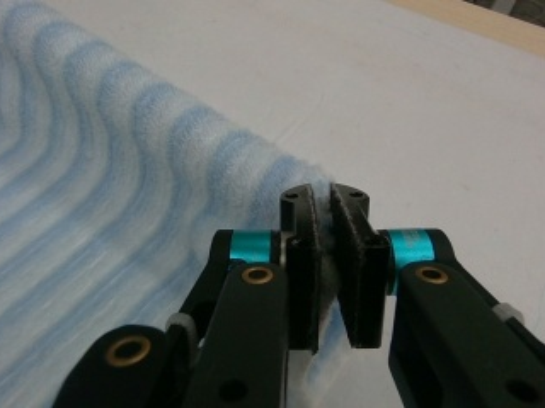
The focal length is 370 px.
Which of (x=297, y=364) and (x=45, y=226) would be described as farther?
(x=45, y=226)

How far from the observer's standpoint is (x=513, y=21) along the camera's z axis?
0.247 meters

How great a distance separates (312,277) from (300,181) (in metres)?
0.050

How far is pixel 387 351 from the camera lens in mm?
127

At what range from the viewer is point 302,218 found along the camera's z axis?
88 mm

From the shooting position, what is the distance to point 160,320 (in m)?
0.127

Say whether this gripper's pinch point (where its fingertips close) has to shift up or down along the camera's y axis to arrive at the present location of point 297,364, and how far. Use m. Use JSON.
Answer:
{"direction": "down", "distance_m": 0.050}

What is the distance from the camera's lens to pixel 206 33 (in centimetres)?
24.3

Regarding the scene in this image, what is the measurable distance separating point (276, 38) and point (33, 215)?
0.172 m

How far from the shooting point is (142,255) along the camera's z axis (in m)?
0.150

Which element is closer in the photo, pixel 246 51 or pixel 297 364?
pixel 297 364

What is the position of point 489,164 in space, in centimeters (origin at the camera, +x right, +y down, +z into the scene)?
(10.5, -1.9, 17.6)

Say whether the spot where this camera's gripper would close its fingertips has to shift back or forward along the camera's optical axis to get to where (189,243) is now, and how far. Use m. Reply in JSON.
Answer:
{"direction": "forward", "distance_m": 0.034}

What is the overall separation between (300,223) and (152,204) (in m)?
0.090

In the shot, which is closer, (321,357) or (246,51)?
(321,357)

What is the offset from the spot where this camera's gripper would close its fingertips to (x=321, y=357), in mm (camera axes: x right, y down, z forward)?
(5, 48, 18)

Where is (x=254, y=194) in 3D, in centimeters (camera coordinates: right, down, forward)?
(-0.6, -0.3, 12.5)

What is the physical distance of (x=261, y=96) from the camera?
208 mm

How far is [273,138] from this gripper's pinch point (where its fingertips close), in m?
0.088

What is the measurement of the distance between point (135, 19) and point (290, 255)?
24.4 centimetres

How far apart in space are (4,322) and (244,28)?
8.24 inches

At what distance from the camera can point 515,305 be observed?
0.138 metres

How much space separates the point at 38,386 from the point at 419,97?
216mm

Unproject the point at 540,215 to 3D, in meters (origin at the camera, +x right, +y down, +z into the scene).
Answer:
(0.119, 0.005, 0.159)

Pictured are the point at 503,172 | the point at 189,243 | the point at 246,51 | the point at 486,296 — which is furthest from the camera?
the point at 246,51

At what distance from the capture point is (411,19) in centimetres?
24.7

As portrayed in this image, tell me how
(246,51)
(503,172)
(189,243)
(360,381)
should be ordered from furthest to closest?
1. (246,51)
2. (503,172)
3. (189,243)
4. (360,381)
